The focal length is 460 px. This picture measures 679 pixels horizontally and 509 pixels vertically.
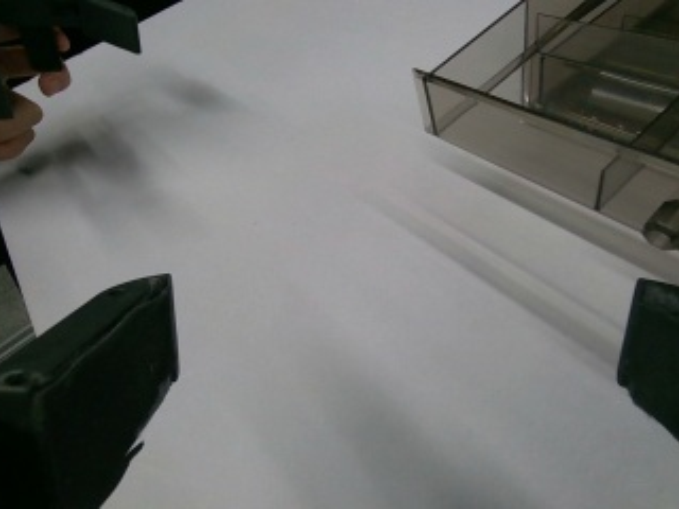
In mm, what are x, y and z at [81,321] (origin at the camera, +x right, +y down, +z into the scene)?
(-39, 10, 70)

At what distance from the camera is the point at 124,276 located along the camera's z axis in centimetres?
24.7

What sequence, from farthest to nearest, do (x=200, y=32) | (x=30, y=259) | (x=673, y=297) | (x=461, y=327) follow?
1. (x=200, y=32)
2. (x=30, y=259)
3. (x=461, y=327)
4. (x=673, y=297)

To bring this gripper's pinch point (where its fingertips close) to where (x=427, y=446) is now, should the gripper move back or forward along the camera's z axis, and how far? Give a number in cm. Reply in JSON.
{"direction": "forward", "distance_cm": 3.7}

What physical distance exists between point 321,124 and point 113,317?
0.775ft

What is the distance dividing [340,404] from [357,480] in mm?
27

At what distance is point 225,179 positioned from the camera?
0.279 meters

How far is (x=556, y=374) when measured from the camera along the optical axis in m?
0.152

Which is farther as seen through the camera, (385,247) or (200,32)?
(200,32)

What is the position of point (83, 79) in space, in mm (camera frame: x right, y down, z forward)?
(-255, -175, 463)

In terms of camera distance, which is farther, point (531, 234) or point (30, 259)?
point (30, 259)

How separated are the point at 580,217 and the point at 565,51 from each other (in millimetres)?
73

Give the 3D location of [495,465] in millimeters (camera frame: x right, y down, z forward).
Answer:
(48, 65, 140)

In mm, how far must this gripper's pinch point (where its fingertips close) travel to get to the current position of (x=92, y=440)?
69

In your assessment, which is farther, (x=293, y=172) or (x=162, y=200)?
(x=162, y=200)

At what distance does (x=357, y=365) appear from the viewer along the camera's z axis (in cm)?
17.5

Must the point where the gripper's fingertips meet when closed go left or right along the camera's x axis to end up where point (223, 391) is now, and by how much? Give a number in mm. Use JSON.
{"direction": "left", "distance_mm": 57}

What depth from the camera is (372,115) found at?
0.277m

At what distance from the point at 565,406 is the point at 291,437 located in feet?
0.304

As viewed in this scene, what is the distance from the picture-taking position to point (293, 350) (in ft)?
0.615

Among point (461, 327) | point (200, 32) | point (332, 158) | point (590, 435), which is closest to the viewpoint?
point (590, 435)

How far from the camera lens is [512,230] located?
0.635ft

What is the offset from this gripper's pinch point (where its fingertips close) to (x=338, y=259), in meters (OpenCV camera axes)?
(-0.012, -0.004, 0.100)

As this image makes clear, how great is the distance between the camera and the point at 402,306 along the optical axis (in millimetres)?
186

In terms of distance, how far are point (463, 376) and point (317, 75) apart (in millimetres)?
247

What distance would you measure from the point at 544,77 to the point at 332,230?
12.3cm

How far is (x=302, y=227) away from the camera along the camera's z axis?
0.233 meters
